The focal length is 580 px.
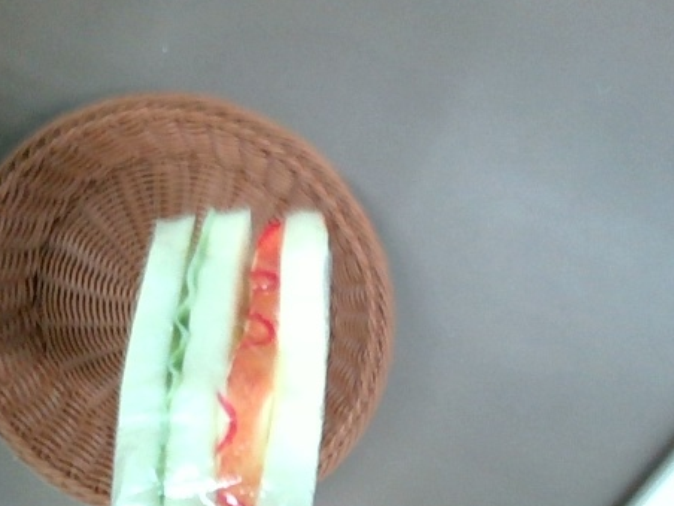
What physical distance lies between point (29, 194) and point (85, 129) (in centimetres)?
6.2

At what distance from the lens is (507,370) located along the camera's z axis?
43.8 cm

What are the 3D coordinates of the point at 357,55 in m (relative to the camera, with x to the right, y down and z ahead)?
(0.013, -0.132, 0.401)

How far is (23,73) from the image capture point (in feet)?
1.288

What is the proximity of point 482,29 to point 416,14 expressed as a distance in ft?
0.147

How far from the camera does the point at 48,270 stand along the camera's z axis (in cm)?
39.9

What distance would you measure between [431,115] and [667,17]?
0.163 m

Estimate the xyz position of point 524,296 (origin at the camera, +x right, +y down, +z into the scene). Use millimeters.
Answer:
(135, 32, 430)

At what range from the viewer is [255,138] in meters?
0.353

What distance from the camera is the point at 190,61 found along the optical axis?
15.61 inches

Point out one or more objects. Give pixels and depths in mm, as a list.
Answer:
- basket (55,290): 399 mm
- sandwich (227,411): 117 mm

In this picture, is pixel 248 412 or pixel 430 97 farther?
pixel 430 97

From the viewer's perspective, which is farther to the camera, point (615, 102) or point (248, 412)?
point (615, 102)

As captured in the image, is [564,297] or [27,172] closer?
[27,172]

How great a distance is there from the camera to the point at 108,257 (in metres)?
0.396

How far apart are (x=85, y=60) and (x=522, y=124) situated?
302 mm

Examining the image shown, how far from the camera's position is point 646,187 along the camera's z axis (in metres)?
0.422

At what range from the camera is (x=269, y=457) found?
0.380ft
